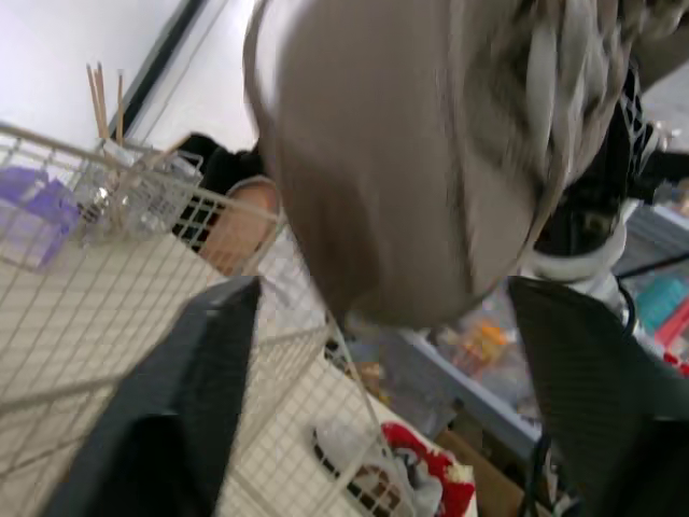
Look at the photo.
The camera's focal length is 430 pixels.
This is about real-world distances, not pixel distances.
I'm wondering how far the spot at (523, 152) is from the spot at (143, 374). Answer: around 3.5 in
Say the depth of the spot at (152, 86). Answer: around 37.6 in
20 in: is the spot at (554, 276) farther than that from the camera? Answer: no
Tell me how far into the scene the spot at (590, 279) sits, measured from the camera. Answer: around 10.1 in
